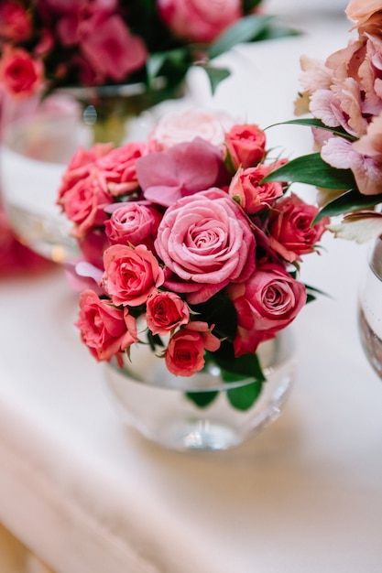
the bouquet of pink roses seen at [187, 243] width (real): 15.5 centimeters
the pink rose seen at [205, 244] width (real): 6.7 centimeters
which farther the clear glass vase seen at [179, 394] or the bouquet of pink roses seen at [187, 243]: the clear glass vase
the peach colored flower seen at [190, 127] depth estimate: 68.9 centimeters
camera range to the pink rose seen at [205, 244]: 59.0 centimeters
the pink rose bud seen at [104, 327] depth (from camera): 61.5 centimeters
